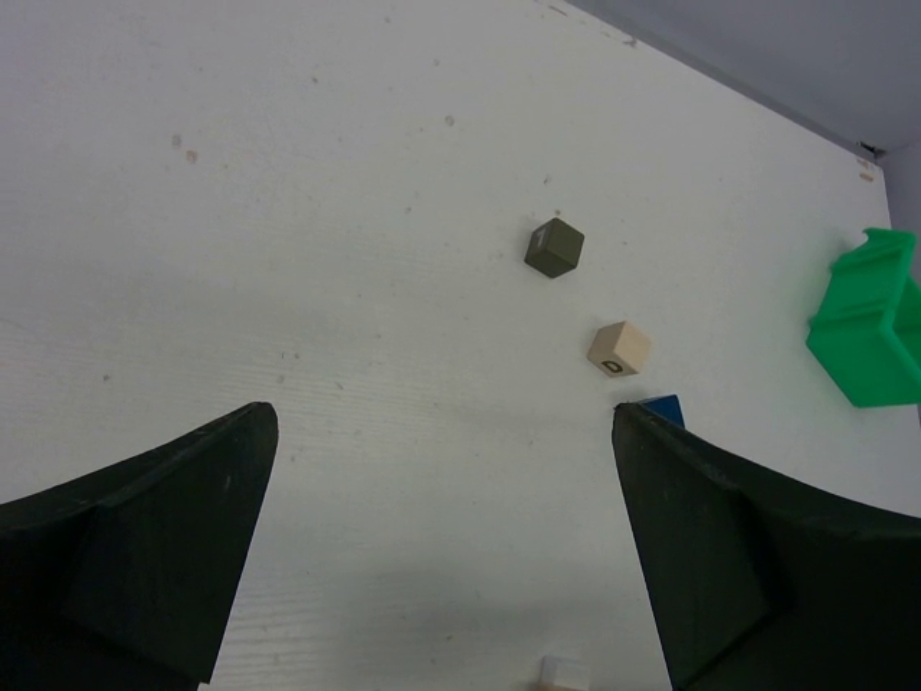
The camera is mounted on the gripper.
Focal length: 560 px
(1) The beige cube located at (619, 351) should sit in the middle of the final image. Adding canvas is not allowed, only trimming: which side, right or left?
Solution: left
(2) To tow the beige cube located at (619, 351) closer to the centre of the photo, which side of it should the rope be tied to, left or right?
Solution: left
